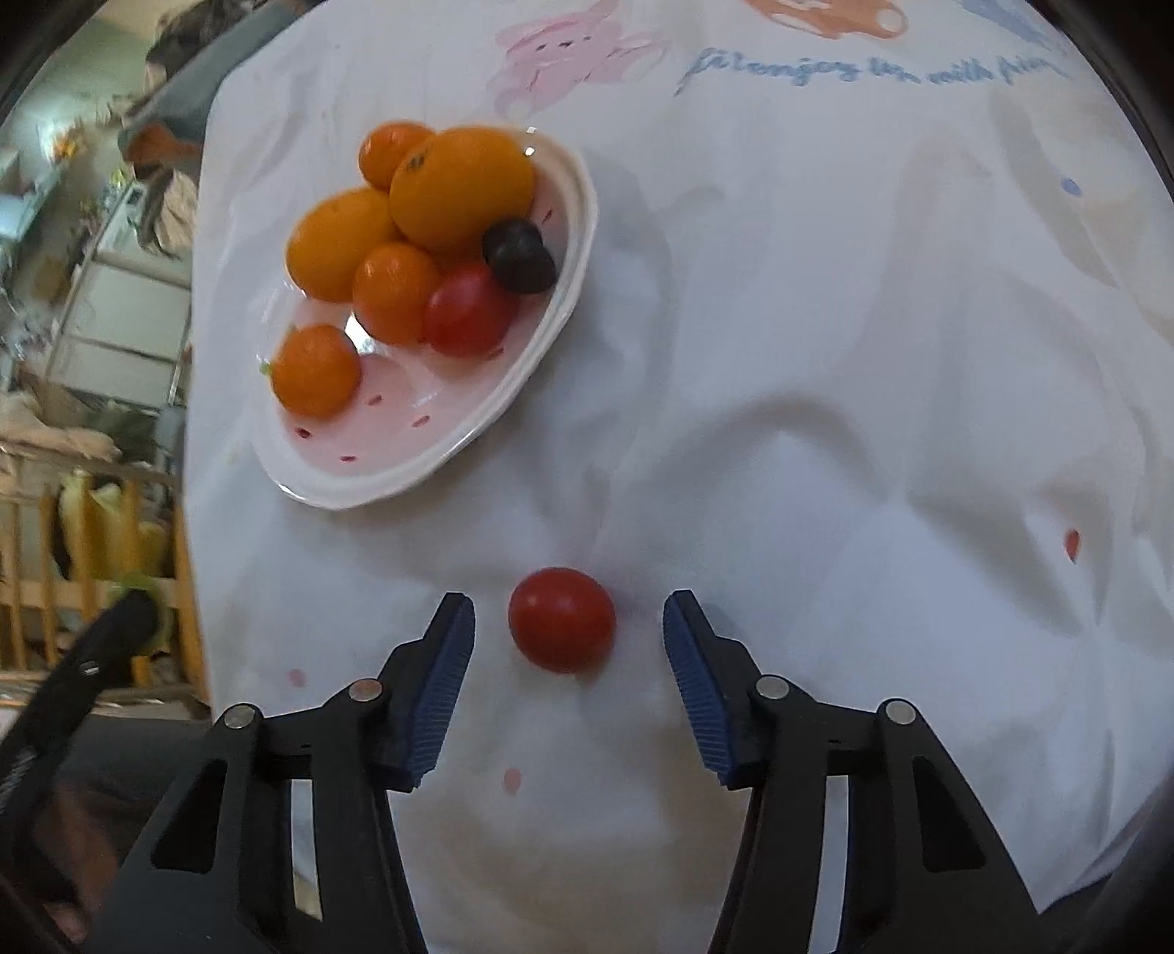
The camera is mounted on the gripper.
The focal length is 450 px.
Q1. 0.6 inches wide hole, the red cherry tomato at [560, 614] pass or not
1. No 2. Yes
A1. 1

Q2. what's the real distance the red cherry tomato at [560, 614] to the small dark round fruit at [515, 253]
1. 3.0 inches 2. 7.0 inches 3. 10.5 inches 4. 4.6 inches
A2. 4

